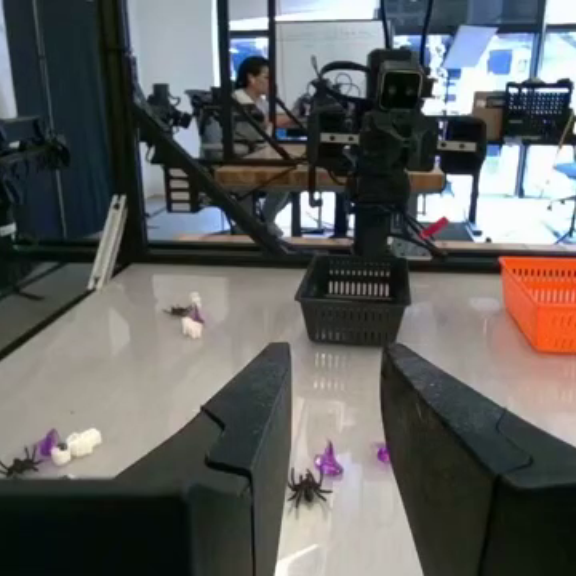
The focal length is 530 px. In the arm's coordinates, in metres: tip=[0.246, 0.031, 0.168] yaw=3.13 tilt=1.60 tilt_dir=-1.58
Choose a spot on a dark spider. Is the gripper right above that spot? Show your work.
Dark spider: at (306, 488)
Spot straight below the gripper: below the picture
Error right in the picture ≈ -0.006 m
Error up in the picture ≈ 0.169 m
Picture right, in the arm's axes = (cos(yaw), sin(yaw)) = (cos(3.13), sin(3.13)) = (-1.000, 0.012)
Picture up, in the arm's axes = (-sin(yaw), cos(yaw)) = (-0.012, -1.000)
Move = error right * picture right + error up * picture up = -0.006 * (-1.000, 0.012) + 0.169 * (-0.012, -1.000) = (0.004, -0.169) m
Target = tip + move = (0.246, 0.031) + (0.004, -0.169) = (0.250, -0.138) m
Length of the move = sqrt(0.004^2 + (-0.169)^2) = 0.169 m
Lined up (within 0.02 m)? 0.169 >= 0.02, so no
